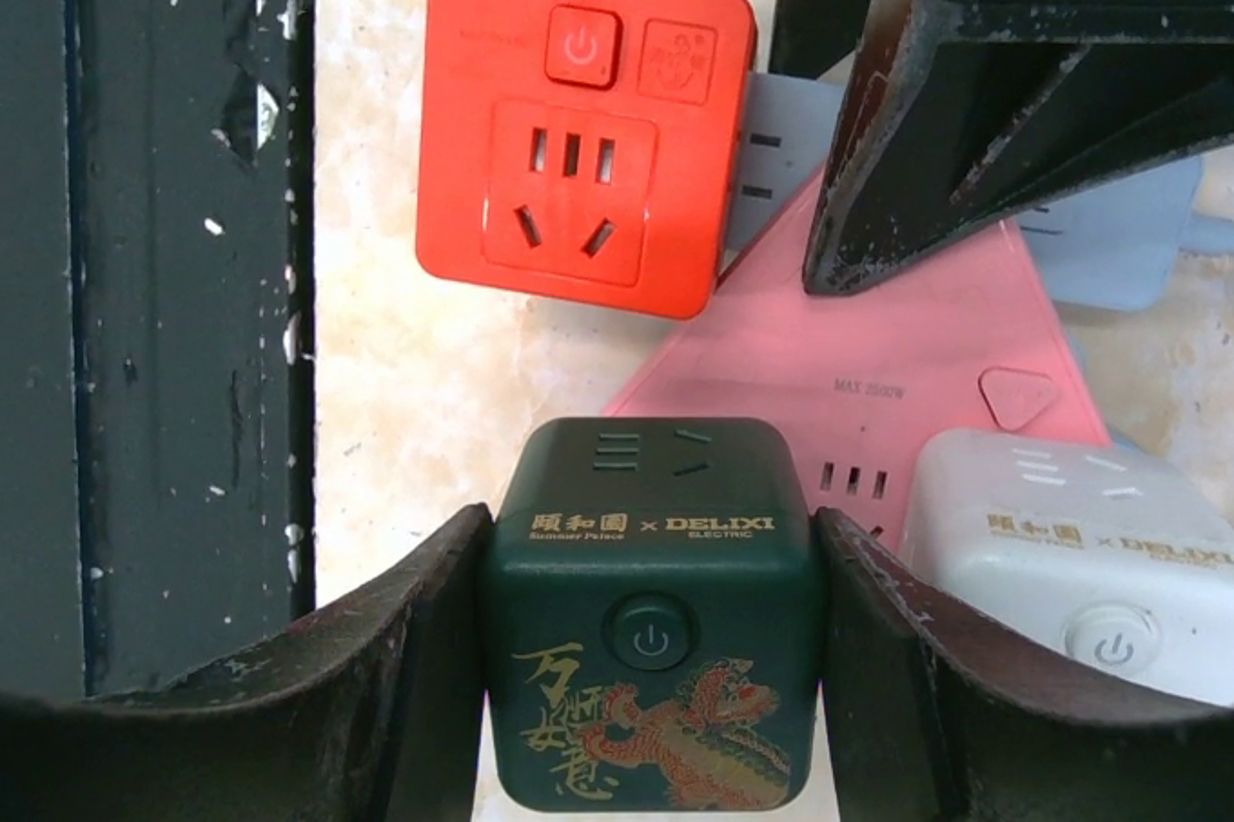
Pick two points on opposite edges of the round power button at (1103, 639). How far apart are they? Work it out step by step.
Actual size ≈ 1.5 cm
Endpoints: (1066, 639), (1158, 639)
Size in pixels = 1158 − 1066 = 92 px
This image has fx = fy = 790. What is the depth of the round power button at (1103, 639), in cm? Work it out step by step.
Distance = focal length × actual size ÷ size in pixels = 790 × 1.5 ÷ 92 = 12.9 cm
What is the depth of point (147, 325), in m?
0.23
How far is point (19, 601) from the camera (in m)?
0.23
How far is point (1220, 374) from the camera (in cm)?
24.0
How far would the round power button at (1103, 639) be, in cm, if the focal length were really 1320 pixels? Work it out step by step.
Distance = focal length × actual size ÷ size in pixels = 1320 × 1.5 ÷ 92 = 21.5 cm
